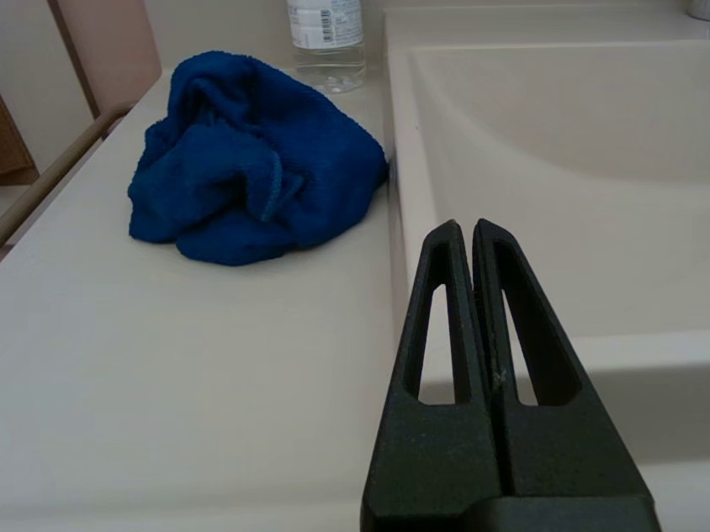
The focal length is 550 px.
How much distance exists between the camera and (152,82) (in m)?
0.61

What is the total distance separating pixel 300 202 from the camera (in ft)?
0.99

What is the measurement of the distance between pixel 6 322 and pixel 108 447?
0.11 metres

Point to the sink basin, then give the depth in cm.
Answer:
(603, 181), 46.8 cm

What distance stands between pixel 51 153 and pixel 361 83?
383 mm

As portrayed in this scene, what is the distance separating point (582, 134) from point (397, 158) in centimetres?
25.9

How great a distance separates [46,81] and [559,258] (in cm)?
54.9

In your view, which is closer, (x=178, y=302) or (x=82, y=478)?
(x=82, y=478)

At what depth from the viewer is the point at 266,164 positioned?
27.0 centimetres

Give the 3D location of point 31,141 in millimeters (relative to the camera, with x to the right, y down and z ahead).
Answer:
(-361, -140, 656)

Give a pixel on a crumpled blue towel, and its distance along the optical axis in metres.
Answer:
(249, 160), 0.274 metres

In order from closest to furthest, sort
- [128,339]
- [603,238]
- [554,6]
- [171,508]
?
[171,508] → [128,339] → [603,238] → [554,6]

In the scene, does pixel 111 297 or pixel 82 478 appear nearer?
pixel 82 478

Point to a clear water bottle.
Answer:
(323, 17)

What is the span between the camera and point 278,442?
0.737 feet

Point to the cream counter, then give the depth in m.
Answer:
(90, 357), 0.272 m

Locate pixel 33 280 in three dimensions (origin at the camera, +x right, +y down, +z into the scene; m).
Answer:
(-0.176, 0.008, 0.322)

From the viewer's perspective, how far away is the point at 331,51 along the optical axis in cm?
49.3

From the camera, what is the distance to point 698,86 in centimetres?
43.5

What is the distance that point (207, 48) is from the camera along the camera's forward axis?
1.847 feet

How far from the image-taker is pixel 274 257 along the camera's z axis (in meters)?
0.32
